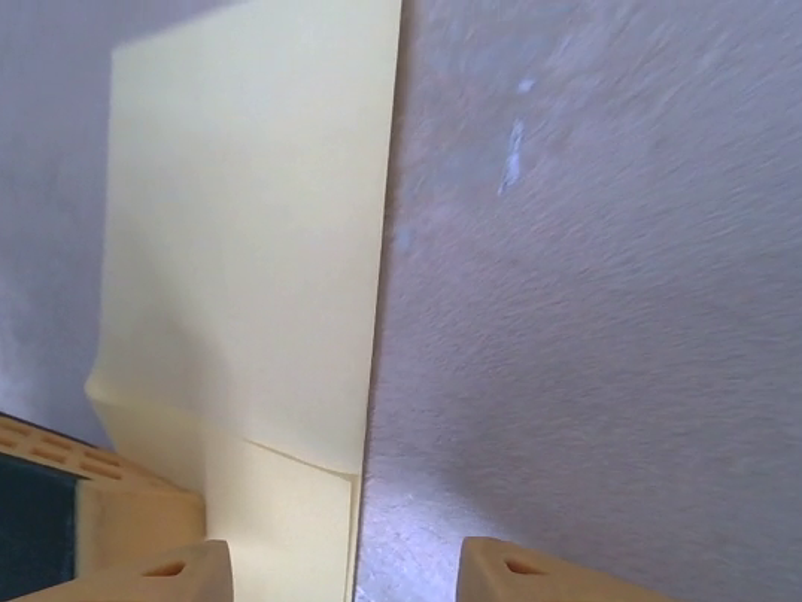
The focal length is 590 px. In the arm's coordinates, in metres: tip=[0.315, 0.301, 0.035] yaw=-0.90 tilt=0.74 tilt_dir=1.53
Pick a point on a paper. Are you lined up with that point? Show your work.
Paper: at (251, 112)
Spot straight below the gripper: (423, 525)
Error right in the image: about -0.045 m
Error up in the image: about 0.090 m
Image right, in the arm's axes = (cos(yaw), sin(yaw)) = (cos(-0.90), sin(-0.90)) = (0.622, -0.783)
Image up, in the arm's axes = (-sin(yaw), cos(yaw)) = (0.783, 0.622)
Move = error right * image right + error up * image up = -0.045 * (0.622, -0.783) + 0.090 * (0.783, 0.622) = (0.042, 0.091) m
Goal = tip + move = (0.315, 0.301) + (0.042, 0.091) = (0.357, 0.392) m
Distance to move = sqrt(0.042^2 + 0.091^2) = 0.100 m
Lined up (within 0.02 m)? 0.100 >= 0.02, so no
